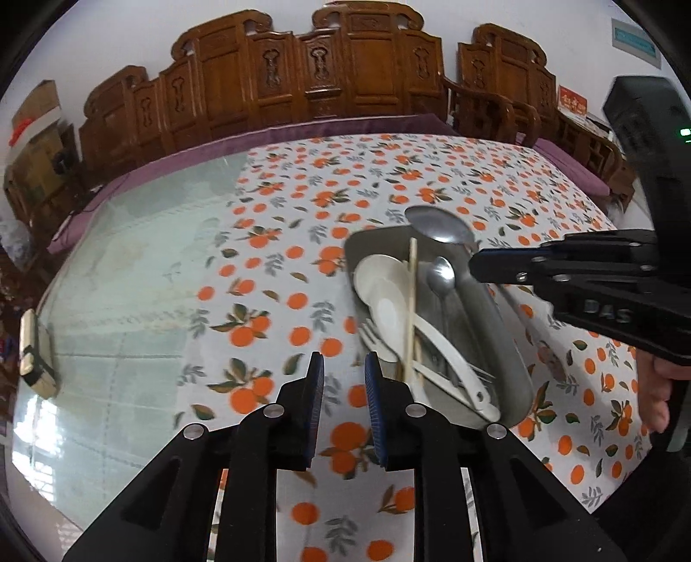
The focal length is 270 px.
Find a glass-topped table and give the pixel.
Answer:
[129, 281]

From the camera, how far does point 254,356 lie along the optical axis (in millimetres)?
241

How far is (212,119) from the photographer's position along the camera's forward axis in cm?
96.2

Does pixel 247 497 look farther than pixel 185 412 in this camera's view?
No

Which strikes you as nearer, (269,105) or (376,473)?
(376,473)

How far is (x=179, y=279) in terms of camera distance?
0.32 meters

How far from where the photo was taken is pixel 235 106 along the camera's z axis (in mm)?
946

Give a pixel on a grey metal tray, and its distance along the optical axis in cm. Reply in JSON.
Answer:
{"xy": [509, 346], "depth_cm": 18.3}

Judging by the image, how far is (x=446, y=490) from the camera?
0.05 metres

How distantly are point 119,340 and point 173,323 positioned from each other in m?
0.10

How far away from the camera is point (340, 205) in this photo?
15.06 inches

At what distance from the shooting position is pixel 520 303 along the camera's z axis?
0.26 m

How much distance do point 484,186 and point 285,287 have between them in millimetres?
402

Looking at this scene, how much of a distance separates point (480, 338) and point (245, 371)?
0.747ft

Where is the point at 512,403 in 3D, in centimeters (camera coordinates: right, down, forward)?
(13.7, 9.0, 17.3)

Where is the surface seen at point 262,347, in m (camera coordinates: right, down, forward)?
(-0.081, 0.052, 0.247)

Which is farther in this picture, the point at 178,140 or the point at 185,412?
the point at 178,140

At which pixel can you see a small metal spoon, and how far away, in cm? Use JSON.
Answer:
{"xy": [441, 276], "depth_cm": 27.3}

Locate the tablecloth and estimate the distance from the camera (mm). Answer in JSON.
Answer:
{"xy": [302, 207], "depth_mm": 383}

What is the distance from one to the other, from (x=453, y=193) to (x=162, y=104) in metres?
1.44

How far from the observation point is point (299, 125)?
3.231ft
